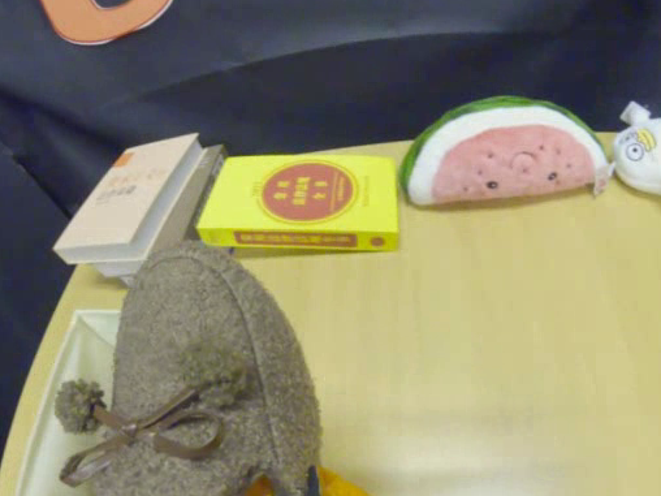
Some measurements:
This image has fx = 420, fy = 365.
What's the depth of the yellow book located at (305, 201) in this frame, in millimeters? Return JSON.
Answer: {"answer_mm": 559}
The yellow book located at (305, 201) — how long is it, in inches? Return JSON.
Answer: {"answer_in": 10}
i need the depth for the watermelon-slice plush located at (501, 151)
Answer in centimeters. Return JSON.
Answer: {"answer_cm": 48}
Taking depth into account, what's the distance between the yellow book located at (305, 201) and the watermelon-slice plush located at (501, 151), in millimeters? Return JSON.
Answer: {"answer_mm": 276}
